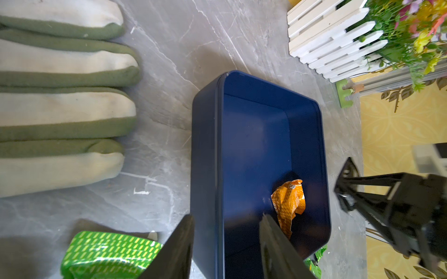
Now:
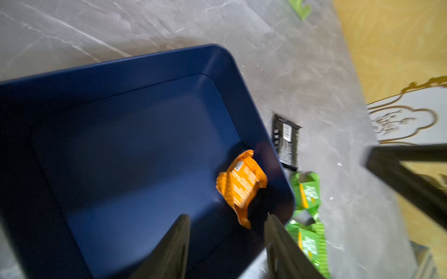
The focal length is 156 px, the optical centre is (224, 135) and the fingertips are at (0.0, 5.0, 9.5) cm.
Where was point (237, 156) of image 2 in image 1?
[289, 181]
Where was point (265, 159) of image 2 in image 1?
[310, 192]
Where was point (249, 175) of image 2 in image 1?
[296, 198]
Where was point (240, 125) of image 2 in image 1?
[297, 159]
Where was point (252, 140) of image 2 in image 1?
[301, 173]
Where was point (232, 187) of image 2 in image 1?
[289, 200]
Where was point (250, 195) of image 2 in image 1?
[293, 213]
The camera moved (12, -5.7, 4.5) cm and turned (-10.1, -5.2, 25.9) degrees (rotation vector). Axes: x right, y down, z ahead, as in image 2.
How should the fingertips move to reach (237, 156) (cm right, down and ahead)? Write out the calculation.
Same point in image 1: (289, 181)
Lens distortion: small
With the camera's turn undone = (289, 181) rotated by (10.1, 5.2, -25.9) degrees = (313, 118)
Disparity in x = 313 - 237 = 76 px
Pixels from centre = 313 - 224 = 89 px
Depth = (focal length × move right - pixels from centre × move ahead) / disparity = (156 × 12 - 89 × 4.5) / 76 = (1872 - 400.5) / 76 = 1471.5 / 76 = 19.4 cm
Right of the camera = (x - centre x) × depth / focal length = (237 - 224) × 19.4 / 156 = 1.6 cm
Down from the camera = (y - centre y) × depth / focal length = (156 - 135) × 19.4 / 156 = 2.6 cm
From the fingertips = (right, down, depth) - fingertips = (1.6, 2.6, 19.4) - (0.0, 5.0, 9.5) = (1.6, -2.4, 9.9) cm
Is that point where the fingertips would close? no
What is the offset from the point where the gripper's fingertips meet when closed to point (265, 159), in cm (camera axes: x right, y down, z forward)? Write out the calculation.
Same point in image 1: (310, 192)
Lens distortion: small
With the camera's turn undone = (310, 192) rotated by (10.1, 5.2, -25.9) degrees = (338, 119)
Disparity in x = 338 - 265 = 73 px
Pixels from centre = 338 - 224 = 114 px
Depth = (focal length × move right - pixels from centre × move ahead) / disparity = (156 × 12 - 114 × 4.5) / 73 = (1872 - 513) / 73 = 1359 / 73 = 18.6 cm
Right of the camera ≈ 4.9 cm
Down from the camera ≈ 2.7 cm
From the fingertips = (right, down, depth) - fingertips = (4.9, 2.7, 18.6) - (0.0, 5.0, 9.5) = (4.9, -2.3, 9.1) cm
Is that point where the fingertips would close? no
